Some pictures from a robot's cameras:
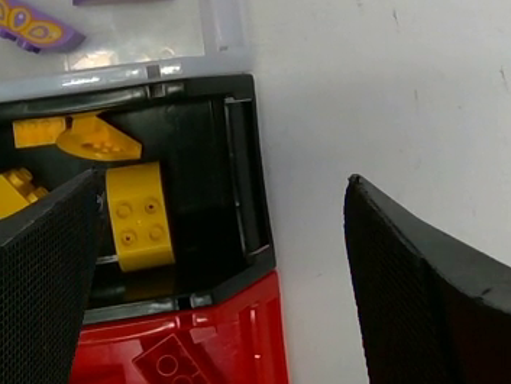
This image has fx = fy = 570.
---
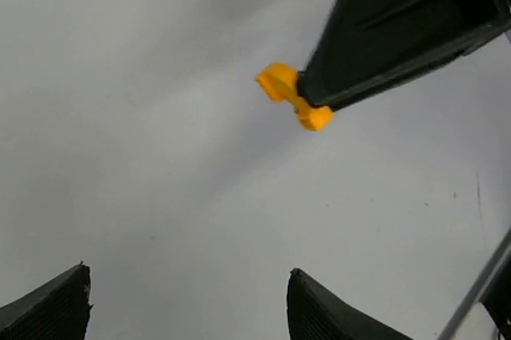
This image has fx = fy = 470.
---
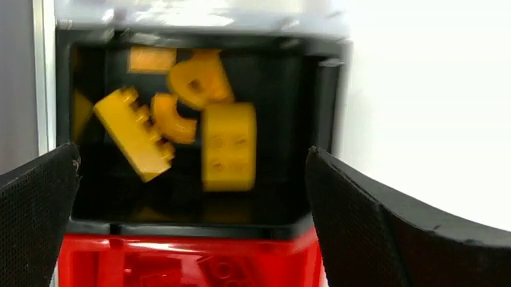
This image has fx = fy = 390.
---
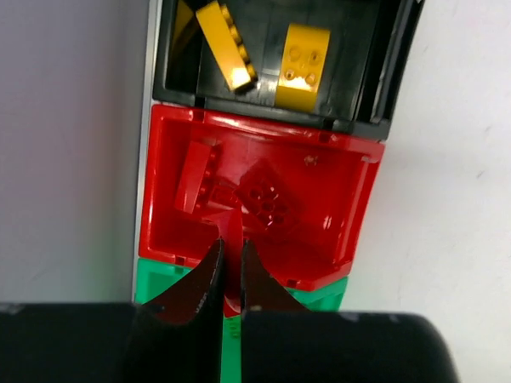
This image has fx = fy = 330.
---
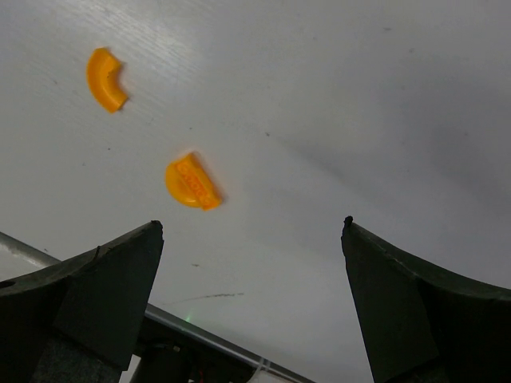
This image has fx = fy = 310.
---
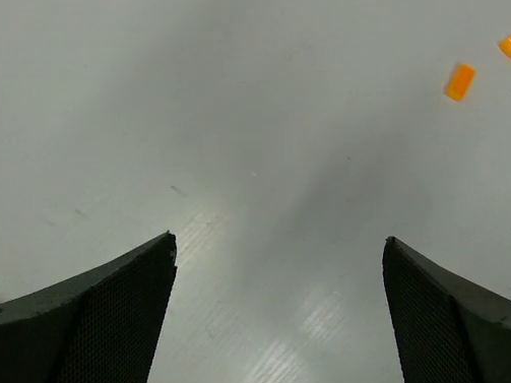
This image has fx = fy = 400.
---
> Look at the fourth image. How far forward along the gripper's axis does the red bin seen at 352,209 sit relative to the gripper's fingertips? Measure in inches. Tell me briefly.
That'd be 4 in.
